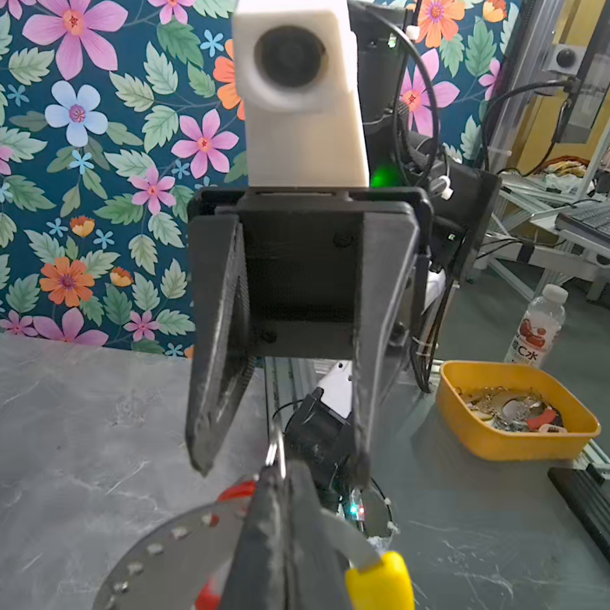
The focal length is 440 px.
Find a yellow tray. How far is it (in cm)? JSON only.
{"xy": [465, 375], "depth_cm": 78.1}
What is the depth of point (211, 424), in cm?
13.8
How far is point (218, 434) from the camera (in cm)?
14.2
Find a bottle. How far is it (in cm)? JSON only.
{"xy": [543, 315], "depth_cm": 84.5}
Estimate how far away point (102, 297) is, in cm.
76.7
